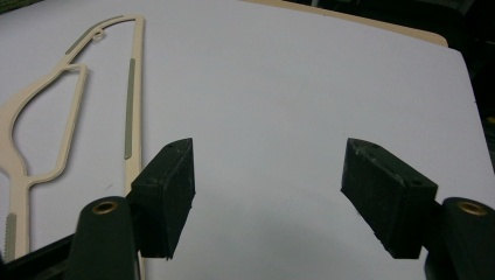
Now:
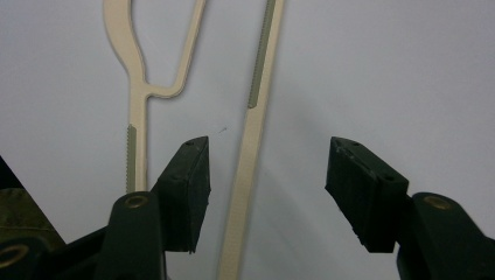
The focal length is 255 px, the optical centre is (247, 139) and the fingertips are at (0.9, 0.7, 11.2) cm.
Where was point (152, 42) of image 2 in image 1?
[32, 147]
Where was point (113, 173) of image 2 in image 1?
out of view
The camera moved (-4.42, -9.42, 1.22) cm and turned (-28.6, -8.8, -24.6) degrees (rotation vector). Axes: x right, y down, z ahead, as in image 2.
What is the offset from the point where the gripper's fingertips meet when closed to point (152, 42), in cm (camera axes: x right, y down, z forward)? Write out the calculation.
Same point in image 1: (32, 147)
Lens distortion: small
Corrected for the turn = (32, 147) rotated by (28.6, 8.8, 24.6) degrees = (101, -76)
Shift in y = -76 - 42 = -118 px
Pixels from centre = -76 - 139 = -215 px
Depth = (focal length · move down - pixels from centre · move ahead) / shift = (255 · (-9.42) - (-215) · 1.22) / (-118) = (-2402.1 - (-262.3)) / (-118) = -2139.8 / (-118) = 18.1 cm
Right of the camera = (x - centre x) · depth / focal length = (152 - 247) · 18.1 / 255 = -6.7 cm
Down from the camera = (y - centre y) · depth / focal length = (42 - 139) · 18.1 / 255 = -6.9 cm
Offset = (right, down, depth) - fingertips = (-6.7, -6.9, 18.1) - (0.9, 0.7, 11.2) = (-7.6, -7.6, 6.9) cm
Is that point where the fingertips would close? no
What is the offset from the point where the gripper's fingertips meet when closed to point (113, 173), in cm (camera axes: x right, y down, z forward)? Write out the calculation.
Same point in image 1: out of view, so can't triangulate
Depth by eye ≈ 16.4 cm
Right of the camera = (x - centre x) · depth / focal length = (113 - 247) · 16.4 / 255 = -8.6 cm
Down from the camera = (y - centre y) · depth / focal length = (173 - 139) · 16.4 / 255 = 2.2 cm
Offset = (right, down, depth) - fingertips = (-8.6, 2.2, 16.4) - (0.9, 0.7, 11.2) = (-9.5, 1.5, 5.2) cm
Is that point where the fingertips would close? no
